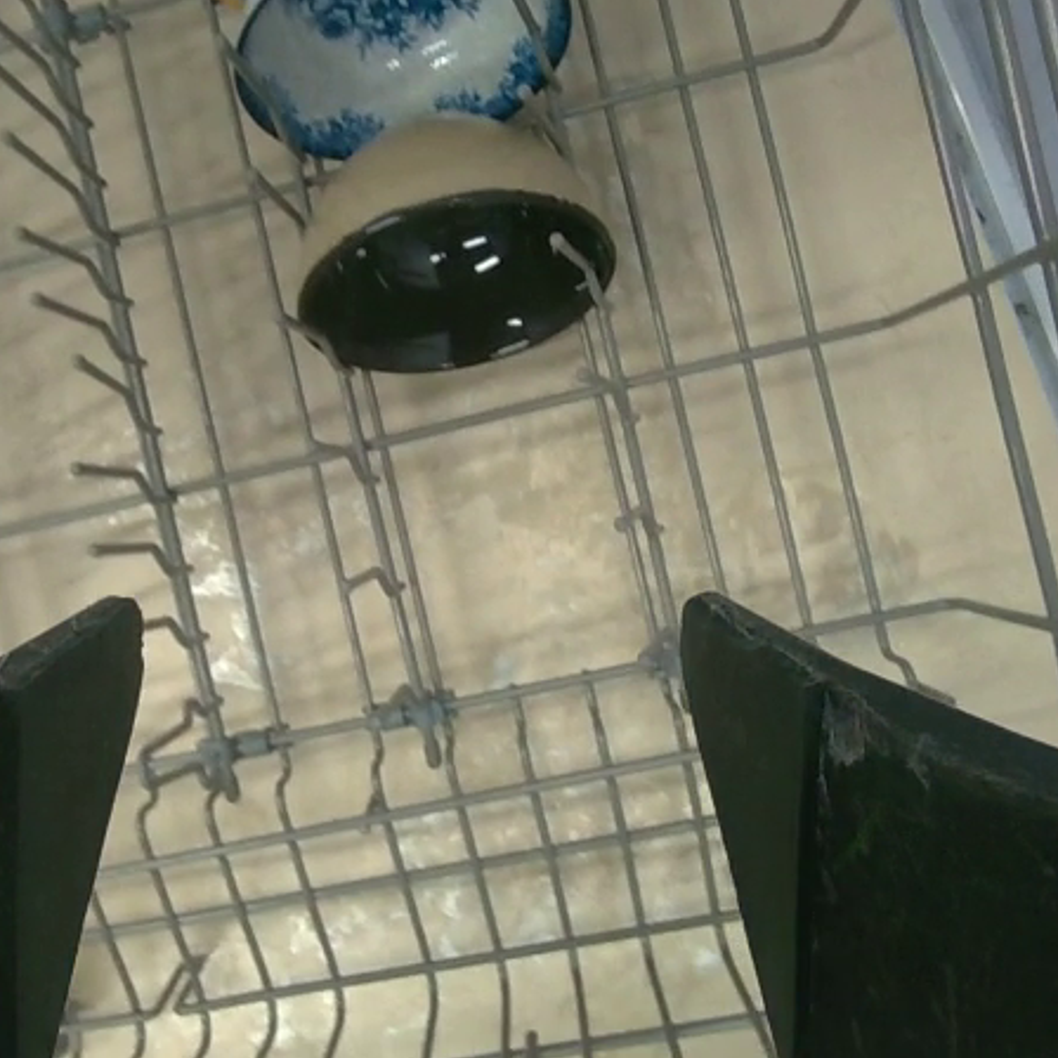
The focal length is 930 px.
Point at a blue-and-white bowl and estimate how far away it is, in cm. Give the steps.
Location: (400, 15)
Endpoints: (234, 47), (565, 47)
Span in the image = 565 − 234 = 331 px
Physical span ≈ 12.0 cm
Depth = focal length × physical span ÷ span in the image = 930 × 12.0 ÷ 331 = 33.7 cm
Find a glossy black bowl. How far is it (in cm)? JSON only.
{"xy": [452, 289], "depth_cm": 35.1}
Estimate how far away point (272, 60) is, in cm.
33.4
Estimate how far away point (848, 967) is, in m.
0.091
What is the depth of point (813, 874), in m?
0.099
